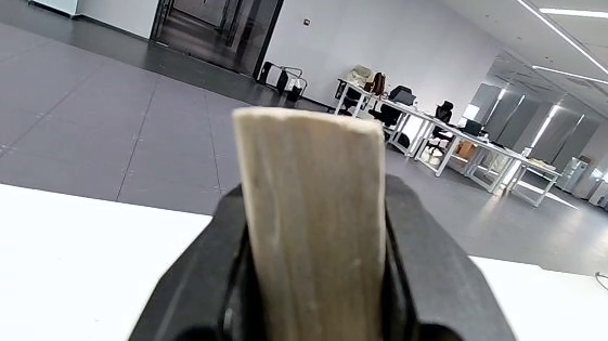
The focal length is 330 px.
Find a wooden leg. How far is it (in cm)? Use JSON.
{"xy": [311, 167], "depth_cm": 6.0}
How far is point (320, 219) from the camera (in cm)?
6.1
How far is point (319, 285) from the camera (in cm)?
6.4
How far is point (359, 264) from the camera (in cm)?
6.3
